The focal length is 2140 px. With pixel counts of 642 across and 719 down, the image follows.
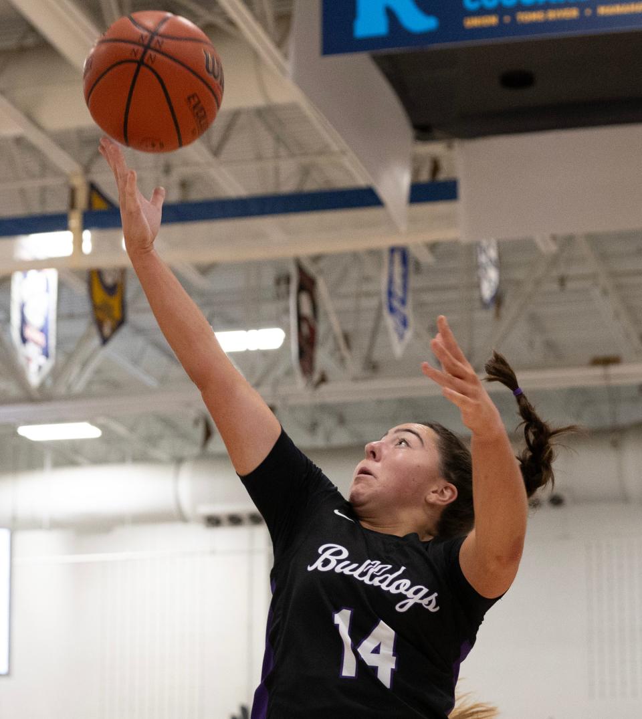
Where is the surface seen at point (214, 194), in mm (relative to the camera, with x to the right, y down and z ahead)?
(-1066, -1645, 21382)

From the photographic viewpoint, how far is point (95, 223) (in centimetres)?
1475

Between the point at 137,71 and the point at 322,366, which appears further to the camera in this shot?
the point at 322,366

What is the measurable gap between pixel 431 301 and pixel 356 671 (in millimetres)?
23007

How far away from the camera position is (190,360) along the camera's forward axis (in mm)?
3859

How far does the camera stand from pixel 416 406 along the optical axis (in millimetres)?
33517

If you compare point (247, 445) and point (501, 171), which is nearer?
point (247, 445)

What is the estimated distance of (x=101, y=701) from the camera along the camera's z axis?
20.0m

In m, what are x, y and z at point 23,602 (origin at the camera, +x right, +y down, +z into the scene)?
(-2.95, 2.41, 21.20)

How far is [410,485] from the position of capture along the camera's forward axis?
4.08 meters

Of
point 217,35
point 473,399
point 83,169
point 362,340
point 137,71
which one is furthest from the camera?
point 362,340

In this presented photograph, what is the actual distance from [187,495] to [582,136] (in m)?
12.9

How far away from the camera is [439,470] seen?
4159 millimetres

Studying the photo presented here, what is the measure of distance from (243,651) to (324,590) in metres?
16.8

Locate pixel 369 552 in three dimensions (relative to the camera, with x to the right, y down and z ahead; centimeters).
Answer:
(9, 34, 382)

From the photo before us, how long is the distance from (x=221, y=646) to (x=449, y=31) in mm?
13392

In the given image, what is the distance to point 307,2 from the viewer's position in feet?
27.7

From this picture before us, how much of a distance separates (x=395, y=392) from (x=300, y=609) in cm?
1720

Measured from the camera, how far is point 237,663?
66.4 feet

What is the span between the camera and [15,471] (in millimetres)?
22716

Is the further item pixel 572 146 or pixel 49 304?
pixel 49 304

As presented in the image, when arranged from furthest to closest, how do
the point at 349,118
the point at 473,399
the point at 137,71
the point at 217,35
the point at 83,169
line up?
the point at 83,169 → the point at 217,35 → the point at 349,118 → the point at 137,71 → the point at 473,399

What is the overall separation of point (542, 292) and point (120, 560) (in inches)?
298
